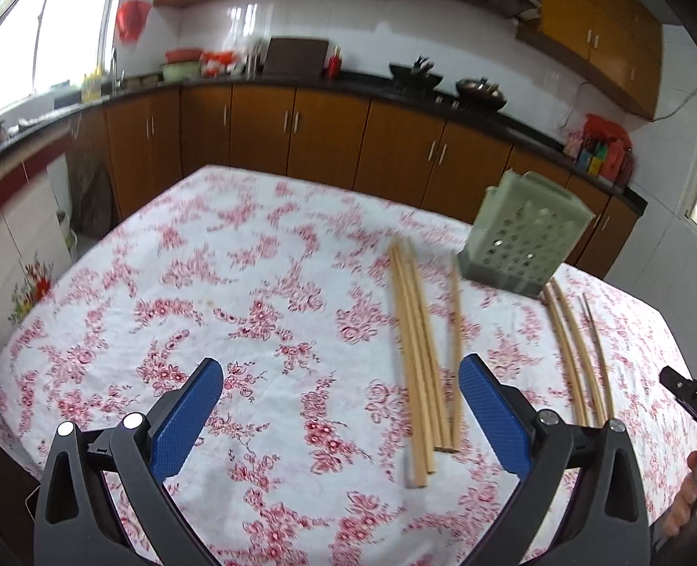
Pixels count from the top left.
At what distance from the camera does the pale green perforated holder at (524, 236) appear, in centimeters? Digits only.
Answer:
27.5
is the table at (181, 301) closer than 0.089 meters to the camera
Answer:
No.
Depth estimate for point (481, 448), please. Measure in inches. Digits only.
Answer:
6.7
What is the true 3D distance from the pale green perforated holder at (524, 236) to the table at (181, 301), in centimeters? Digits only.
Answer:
35.8
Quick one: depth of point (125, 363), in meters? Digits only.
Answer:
0.162
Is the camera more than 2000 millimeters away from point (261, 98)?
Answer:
No.
